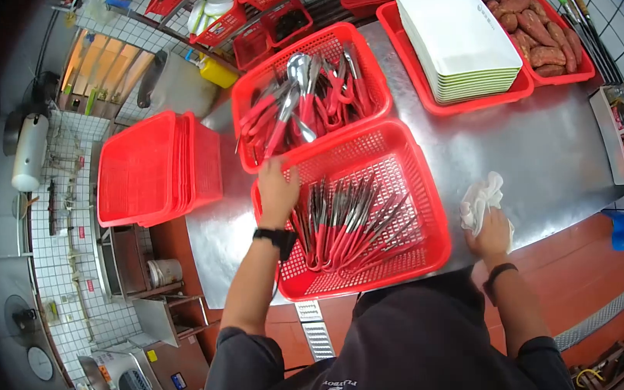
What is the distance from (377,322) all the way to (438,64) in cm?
53.8

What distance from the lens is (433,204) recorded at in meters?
0.435

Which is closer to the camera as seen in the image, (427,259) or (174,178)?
(427,259)

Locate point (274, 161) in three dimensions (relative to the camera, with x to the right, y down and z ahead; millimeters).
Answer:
(-81, -74, 508)

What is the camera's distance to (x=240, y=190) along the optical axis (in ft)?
2.684

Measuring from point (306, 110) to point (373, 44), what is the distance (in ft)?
1.100

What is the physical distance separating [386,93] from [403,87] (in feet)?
0.479

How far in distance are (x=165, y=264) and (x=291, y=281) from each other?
232.5 centimetres

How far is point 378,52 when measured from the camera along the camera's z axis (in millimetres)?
628

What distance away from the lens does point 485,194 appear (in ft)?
1.464

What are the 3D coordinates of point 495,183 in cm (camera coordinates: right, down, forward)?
(43.3, -3.6, 44.2)

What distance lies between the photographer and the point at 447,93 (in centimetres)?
41.6

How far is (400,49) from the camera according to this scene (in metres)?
0.489

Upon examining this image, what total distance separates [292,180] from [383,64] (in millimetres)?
455

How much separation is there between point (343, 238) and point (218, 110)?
753 mm

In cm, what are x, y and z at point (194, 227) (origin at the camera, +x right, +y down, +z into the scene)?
(-51.6, 13.2, 93.9)

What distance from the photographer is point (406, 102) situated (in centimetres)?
57.8

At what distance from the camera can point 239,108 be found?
68.0 centimetres

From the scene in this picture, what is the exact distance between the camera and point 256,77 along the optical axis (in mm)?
685
